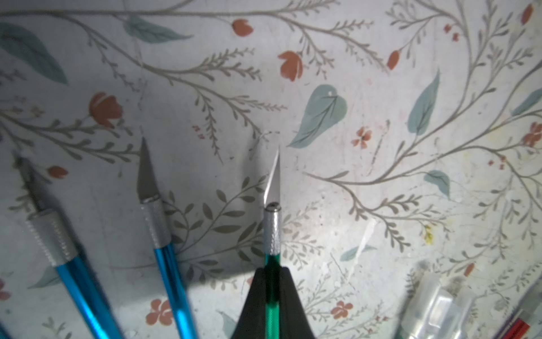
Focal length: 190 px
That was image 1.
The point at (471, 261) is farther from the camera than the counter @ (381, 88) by 4.2 cm.
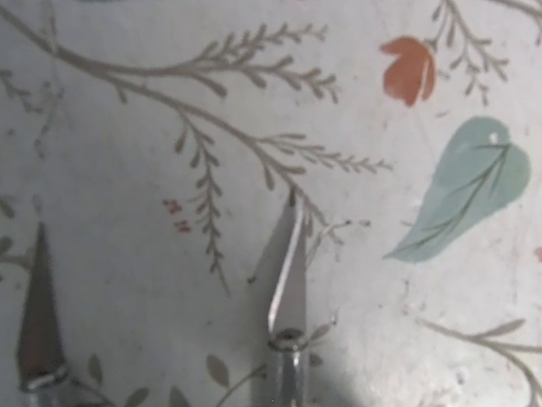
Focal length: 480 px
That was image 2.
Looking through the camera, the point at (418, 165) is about 9.1 cm away.
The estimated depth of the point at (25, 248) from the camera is 8.2 cm.
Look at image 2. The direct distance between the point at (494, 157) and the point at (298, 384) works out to 5.7 cm.
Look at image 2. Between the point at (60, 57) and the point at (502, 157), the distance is 8.2 cm.
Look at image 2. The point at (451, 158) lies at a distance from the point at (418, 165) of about 0.7 cm.
